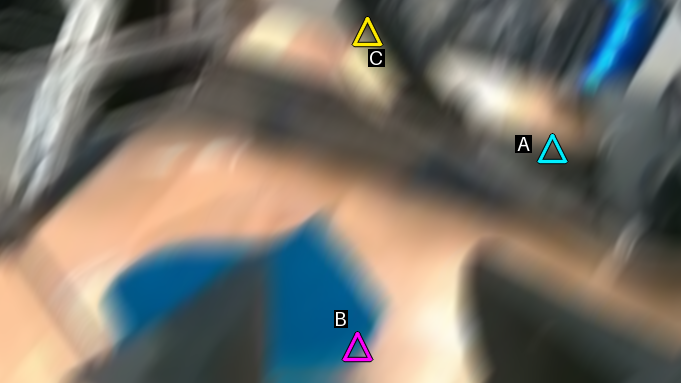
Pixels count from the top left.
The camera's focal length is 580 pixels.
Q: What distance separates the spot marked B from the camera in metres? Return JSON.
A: {"result_m": 0.260}
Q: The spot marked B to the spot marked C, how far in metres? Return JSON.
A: {"result_m": 0.161}
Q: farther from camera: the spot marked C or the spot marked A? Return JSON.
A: {"result": "spot marked A"}
